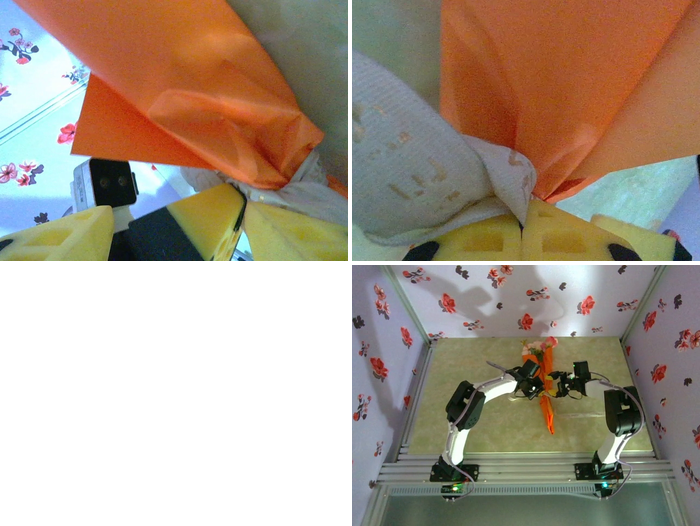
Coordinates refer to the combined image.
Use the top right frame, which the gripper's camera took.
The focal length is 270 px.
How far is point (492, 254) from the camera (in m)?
0.060
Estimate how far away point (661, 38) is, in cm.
6.8
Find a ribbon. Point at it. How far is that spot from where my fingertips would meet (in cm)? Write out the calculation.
Where the fingertips would meet: pixel (522, 198), depth ~ 9.5 cm
Ribbon: pixel (390, 163), depth ~ 5.1 cm
Forward = object depth - fingertip depth = 5.1 - 9.5 = -4.4 cm
Right of the fingertips ~ -2.6 cm
Down from the fingertips ~ -2.0 cm
Total distance = sqrt(forward**2 + right**2 + down**2) = sqrt((-4.4)**2 + (-2.6)**2 + (-2.0)**2) = 5.5 cm
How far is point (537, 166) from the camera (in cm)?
8.4
